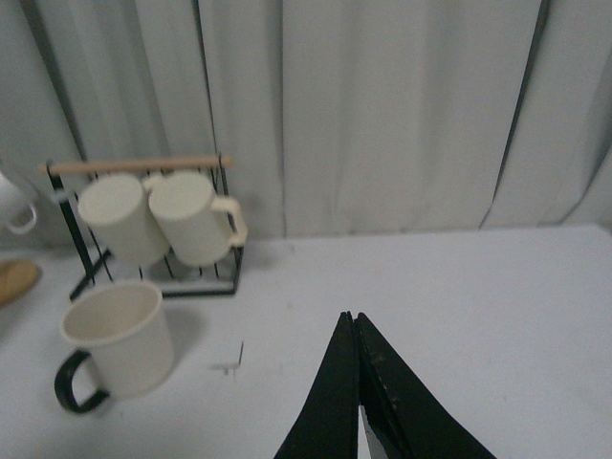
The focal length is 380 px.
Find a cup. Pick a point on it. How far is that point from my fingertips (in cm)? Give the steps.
Where the fingertips would meet: pixel (336, 319), depth ≈ 10.0 cm
Cup: pixel (120, 337), depth ≈ 33.8 cm
Forward = object depth - fingertip depth = 33.8 - 10.0 = 23.8 cm
Right of the fingertips ≈ -17.4 cm
Down from the fingertips ≈ 7.0 cm
Distance = sqrt(forward^2 + right^2 + down^2) = sqrt(23.8^2 + (-17.4)^2 + 7.0^2) = 30.3 cm
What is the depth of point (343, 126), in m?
0.53
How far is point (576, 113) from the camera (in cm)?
52.5
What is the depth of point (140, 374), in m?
0.37
